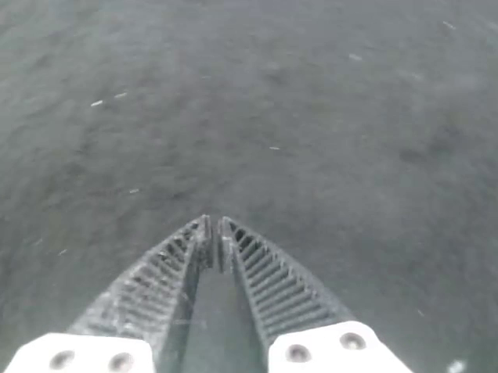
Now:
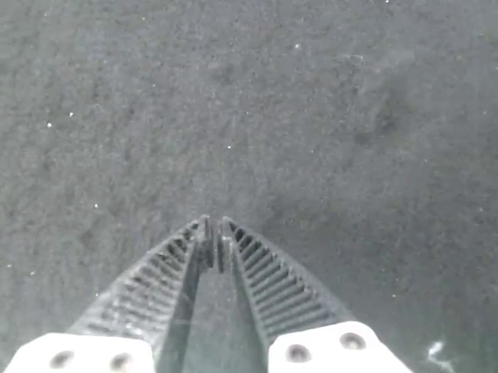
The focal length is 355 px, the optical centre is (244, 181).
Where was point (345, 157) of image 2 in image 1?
[389, 171]
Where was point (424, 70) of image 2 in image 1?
[474, 96]
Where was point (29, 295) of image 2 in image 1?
[58, 270]
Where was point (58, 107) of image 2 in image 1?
[107, 86]
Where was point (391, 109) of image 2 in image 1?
[439, 129]
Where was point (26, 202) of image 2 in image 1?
[65, 176]
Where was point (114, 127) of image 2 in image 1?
[162, 113]
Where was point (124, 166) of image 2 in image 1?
[168, 153]
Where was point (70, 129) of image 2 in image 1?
[118, 109]
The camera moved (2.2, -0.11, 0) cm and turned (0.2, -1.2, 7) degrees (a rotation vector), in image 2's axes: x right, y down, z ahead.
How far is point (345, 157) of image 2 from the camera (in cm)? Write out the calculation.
Match in image 1: (389, 171)
Lens distortion: small
Corrected for the turn = (389, 171) rotated by (-0.2, 1.2, -7) degrees = (395, 154)
Parallax in x = 395 - 345 = 50 px
Pixels from centre = 395 - 244 = 151 px
Depth = (focal length * move right - pixels from centre * move ahead) / parallax = (355 * 2.2 - 151 * 0) / 50 = (781 - 0) / 50 = 781 / 50 = 15.6 cm
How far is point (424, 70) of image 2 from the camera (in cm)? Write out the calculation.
Match in image 1: (474, 96)
Lens distortion: small
Corrected for the turn = (474, 96) rotated by (-0.2, 1.2, -7) degrees = (472, 68)
Parallax in x = 472 - 424 = 48 px
Pixels from centre = 472 - 244 = 228 px
Depth = (focal length * move right - pixels from centre * move ahead) / parallax = (355 * 2.2 - 228 * 0) / 48 = (781 - 0) / 48 = 781 / 48 = 16.3 cm
